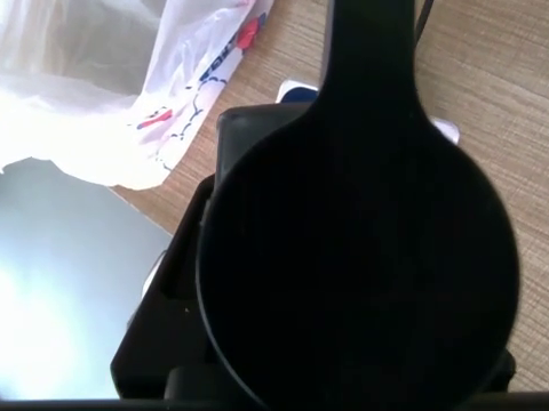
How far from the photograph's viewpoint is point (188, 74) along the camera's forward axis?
25.6 cm

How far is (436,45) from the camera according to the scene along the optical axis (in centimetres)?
22.5

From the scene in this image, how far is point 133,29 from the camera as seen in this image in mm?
305

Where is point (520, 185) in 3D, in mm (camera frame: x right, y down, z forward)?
(135, -11, 212)

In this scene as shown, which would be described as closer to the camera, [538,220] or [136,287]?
[538,220]

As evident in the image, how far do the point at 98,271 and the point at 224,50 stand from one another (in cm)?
120.1

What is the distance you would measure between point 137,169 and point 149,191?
0.092 feet

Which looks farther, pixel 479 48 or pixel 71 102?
pixel 71 102

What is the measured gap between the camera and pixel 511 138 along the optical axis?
0.213 m

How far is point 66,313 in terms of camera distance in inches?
53.00

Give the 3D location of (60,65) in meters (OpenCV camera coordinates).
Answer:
(-0.204, -0.134, 0.341)

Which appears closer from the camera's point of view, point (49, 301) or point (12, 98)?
point (12, 98)

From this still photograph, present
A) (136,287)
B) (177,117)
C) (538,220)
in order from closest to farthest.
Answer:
1. (538,220)
2. (177,117)
3. (136,287)

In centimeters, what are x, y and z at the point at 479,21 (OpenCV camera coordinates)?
(11.5, -10.4, 21.6)

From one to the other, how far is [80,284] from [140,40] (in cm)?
123.5

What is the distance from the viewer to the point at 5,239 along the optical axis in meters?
1.435

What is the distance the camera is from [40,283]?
1.399 meters

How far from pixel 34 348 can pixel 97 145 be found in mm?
1552

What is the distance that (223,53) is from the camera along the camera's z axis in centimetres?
26.5

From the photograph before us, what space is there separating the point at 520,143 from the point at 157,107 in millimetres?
223

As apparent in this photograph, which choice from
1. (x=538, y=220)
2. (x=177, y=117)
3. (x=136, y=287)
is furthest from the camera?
(x=136, y=287)

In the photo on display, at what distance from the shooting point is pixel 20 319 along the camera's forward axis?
1.466 m

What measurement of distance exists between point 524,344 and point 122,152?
0.284m
